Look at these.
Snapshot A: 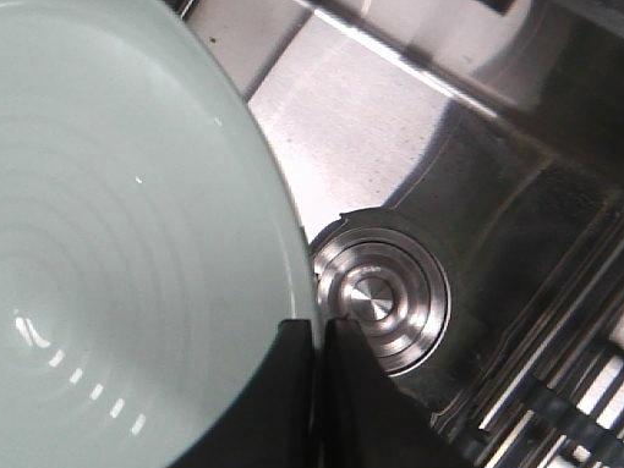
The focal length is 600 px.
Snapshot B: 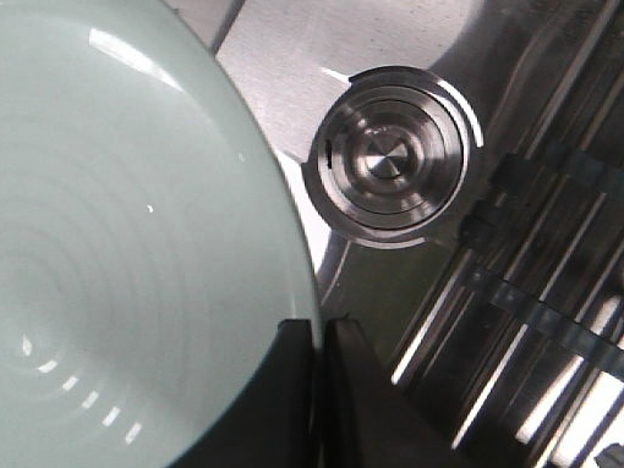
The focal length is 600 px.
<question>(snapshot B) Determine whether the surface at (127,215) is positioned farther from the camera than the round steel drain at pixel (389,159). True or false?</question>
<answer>false</answer>
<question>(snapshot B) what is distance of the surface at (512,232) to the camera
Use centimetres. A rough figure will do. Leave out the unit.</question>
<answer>35</answer>
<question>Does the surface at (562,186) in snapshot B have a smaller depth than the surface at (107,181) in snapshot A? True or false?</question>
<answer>false</answer>
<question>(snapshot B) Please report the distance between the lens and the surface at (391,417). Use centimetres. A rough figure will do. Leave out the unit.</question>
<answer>8</answer>
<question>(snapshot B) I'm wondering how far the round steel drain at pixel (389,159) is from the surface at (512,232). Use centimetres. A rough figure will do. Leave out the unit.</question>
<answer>12</answer>
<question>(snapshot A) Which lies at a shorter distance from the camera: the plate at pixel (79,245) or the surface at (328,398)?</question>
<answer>surface at (328,398)</answer>
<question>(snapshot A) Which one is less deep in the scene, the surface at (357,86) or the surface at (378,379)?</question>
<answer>surface at (378,379)</answer>
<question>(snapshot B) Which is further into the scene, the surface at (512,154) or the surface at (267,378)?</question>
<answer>surface at (512,154)</answer>
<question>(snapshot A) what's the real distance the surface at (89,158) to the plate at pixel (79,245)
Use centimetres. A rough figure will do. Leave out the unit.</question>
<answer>2</answer>
